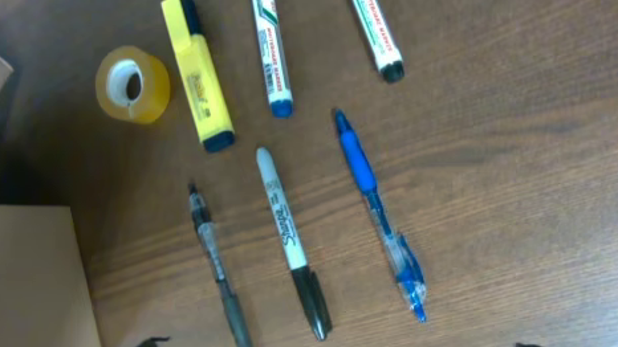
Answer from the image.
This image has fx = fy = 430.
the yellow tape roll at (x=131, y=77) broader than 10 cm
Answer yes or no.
No
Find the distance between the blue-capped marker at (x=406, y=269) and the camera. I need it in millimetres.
About 268 mm
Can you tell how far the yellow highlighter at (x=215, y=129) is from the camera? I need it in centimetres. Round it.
About 30 cm
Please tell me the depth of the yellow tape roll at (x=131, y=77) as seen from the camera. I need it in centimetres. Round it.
About 34 cm
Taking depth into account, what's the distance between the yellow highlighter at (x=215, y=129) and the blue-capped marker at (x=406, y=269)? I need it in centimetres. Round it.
About 16 cm
